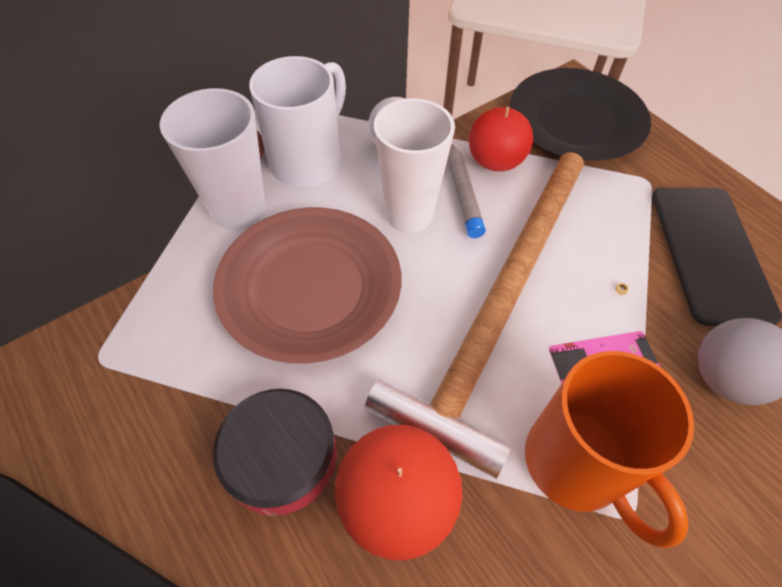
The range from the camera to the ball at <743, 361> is 39.7 cm.
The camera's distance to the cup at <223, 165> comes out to 44.9 cm.
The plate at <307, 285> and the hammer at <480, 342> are 16.3 cm apart.
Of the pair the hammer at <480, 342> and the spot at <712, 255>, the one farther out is the spot at <712, 255>.
